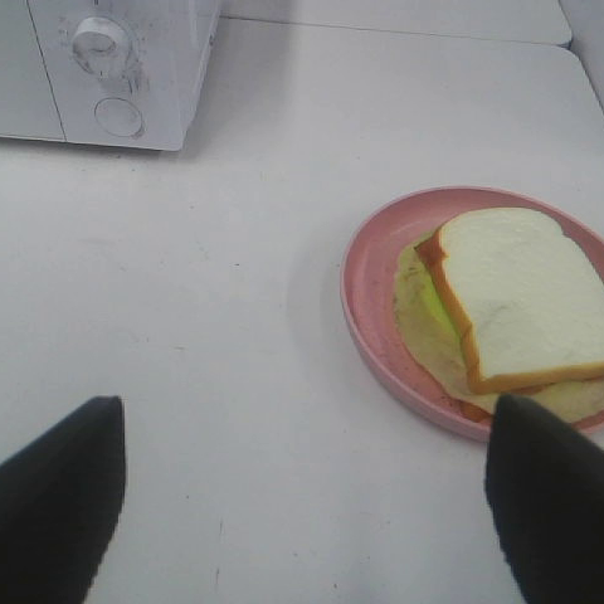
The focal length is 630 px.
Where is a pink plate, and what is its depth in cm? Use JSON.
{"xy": [414, 214], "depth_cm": 47.9}
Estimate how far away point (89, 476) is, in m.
0.10
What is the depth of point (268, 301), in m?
0.44
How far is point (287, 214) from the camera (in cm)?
49.8
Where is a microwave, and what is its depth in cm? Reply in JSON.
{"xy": [98, 72], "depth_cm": 43.9}
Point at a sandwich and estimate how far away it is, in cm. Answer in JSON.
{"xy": [503, 307], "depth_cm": 38.7}
